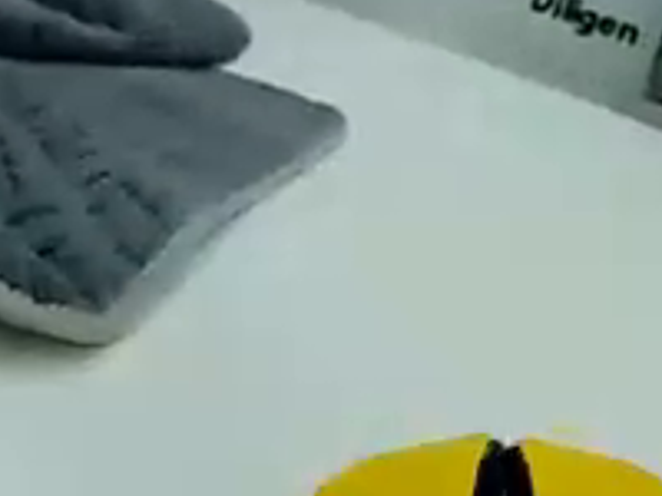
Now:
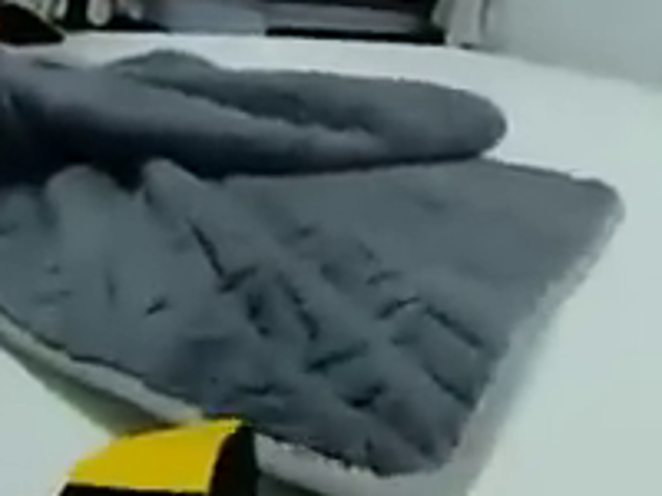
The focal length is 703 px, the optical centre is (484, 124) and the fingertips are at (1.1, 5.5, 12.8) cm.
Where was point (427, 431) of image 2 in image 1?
[95, 280]
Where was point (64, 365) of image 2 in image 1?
out of view
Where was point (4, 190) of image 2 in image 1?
out of view
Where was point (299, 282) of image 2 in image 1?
[15, 148]
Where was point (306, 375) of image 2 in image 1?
[4, 225]
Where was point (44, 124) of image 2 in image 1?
out of view
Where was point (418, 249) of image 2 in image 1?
[130, 135]
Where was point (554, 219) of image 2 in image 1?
[274, 132]
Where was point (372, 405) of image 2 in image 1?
[53, 254]
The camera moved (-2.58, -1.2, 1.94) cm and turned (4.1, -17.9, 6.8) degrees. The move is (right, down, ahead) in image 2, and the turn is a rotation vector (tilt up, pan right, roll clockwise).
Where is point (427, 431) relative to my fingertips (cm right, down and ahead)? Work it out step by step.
In image 1: (95, 280)
Lens distortion: large, but it has little effect on this depth
With the camera's turn undone = (95, 280) rotated by (-4.1, 17.9, -6.8) degrees = (363, 343)
Disparity in y = 343 - 431 = -88 px
Pixels from centre = 343 - 124 = 219 px
Depth = (focal length * move down - pixels from centre * move ahead) / disparity = (703 * (-1.2) - 219 * 1.94) / (-88) = (-843.6 - 424.86) / (-88) = -1268.46 / (-88) = 14.4 cm
Right of the camera: about -1.3 cm
Down from the camera: about 6.8 cm
From the fingertips = (right, down, depth) - fingertips = (-1.3, 6.8, 14.4) - (1.1, 5.5, 12.8) = (-2.4, 1.3, 1.6) cm
If I closed now, would that point be between the fingertips? no
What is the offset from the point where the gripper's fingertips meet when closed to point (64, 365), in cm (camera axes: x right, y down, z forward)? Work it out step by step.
In image 1: out of view, so can't triangulate
Estimated depth: about 14.4 cm
Right of the camera: about -10.4 cm
Down from the camera: about 6.0 cm
From the fingertips = (right, down, depth) - fingertips = (-10.4, 6.0, 14.4) - (1.1, 5.5, 12.8) = (-11.5, 0.5, 1.6) cm
If I closed now, would that point be between the fingertips? no
